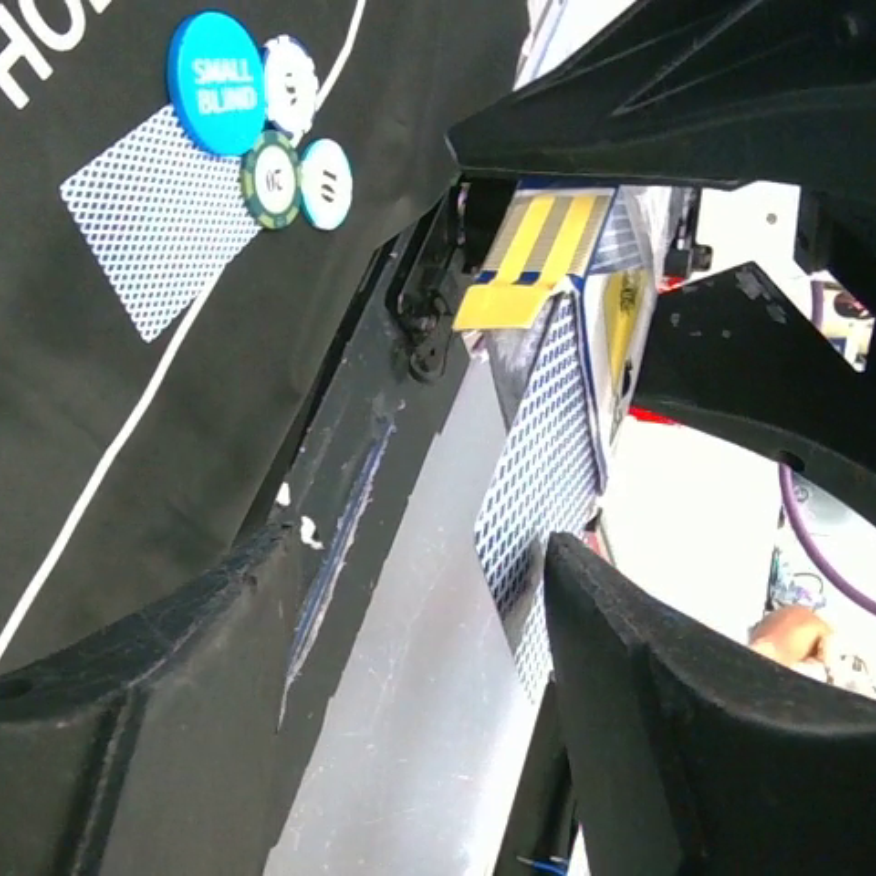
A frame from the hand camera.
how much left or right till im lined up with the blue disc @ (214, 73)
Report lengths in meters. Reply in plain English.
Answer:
The lateral offset of the blue disc @ (214, 73) from the gripper fingertips is 0.077 meters left.
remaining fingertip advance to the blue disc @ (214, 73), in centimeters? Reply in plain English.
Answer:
The blue disc @ (214, 73) lies ahead of the gripper tips, along the gripper axis, by 20.9 centimeters.
